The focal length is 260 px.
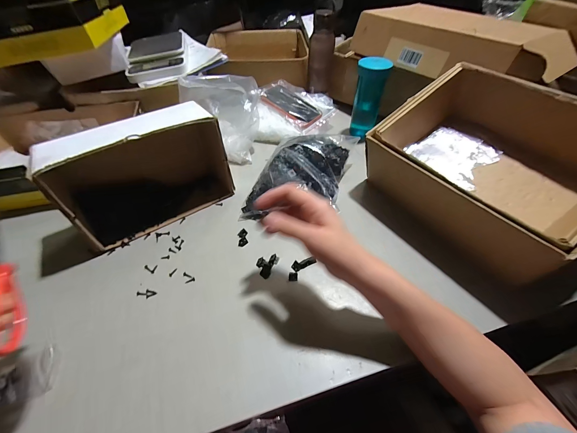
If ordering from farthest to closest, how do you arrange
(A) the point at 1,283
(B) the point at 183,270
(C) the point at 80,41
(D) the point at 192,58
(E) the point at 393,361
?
(D) the point at 192,58, (C) the point at 80,41, (B) the point at 183,270, (E) the point at 393,361, (A) the point at 1,283

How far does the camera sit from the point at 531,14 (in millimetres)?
584

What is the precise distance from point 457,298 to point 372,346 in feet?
0.56

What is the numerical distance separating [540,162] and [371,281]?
1.377 ft

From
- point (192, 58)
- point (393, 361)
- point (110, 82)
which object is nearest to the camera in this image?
point (393, 361)

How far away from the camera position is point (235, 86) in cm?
55.3

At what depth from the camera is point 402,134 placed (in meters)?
0.48

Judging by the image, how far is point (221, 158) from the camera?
0.47 meters

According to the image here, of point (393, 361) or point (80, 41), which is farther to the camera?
point (80, 41)

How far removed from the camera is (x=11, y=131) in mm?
584

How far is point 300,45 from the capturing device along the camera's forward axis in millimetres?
897

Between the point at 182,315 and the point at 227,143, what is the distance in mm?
387

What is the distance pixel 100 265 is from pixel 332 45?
0.70 metres

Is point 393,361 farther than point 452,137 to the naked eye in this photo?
No

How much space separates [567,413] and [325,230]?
1.650 feet

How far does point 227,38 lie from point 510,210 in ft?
3.11

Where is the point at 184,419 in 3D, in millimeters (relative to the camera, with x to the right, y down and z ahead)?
(-118, 230, 294)

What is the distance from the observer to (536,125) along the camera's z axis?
426mm

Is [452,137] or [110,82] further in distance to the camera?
[110,82]

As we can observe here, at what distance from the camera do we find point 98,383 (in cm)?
30.6

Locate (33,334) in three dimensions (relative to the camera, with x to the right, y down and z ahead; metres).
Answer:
(-0.349, 0.162, 0.356)

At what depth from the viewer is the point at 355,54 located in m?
0.69

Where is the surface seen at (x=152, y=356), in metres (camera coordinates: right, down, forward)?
(-0.173, 0.177, 0.330)
